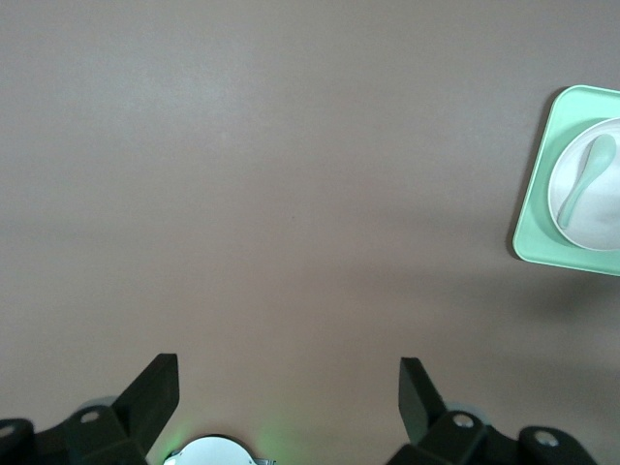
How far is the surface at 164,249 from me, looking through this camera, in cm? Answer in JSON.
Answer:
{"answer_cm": 59.6}
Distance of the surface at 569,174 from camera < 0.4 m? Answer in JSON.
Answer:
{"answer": false}
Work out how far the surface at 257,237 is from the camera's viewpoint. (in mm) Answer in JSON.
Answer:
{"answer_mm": 591}
